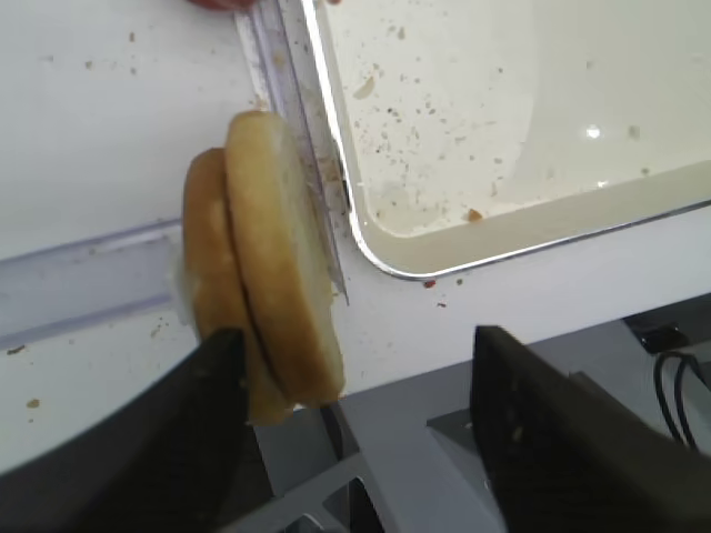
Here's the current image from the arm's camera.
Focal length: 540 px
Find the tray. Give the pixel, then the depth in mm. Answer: column 501, row 122, 228 mm
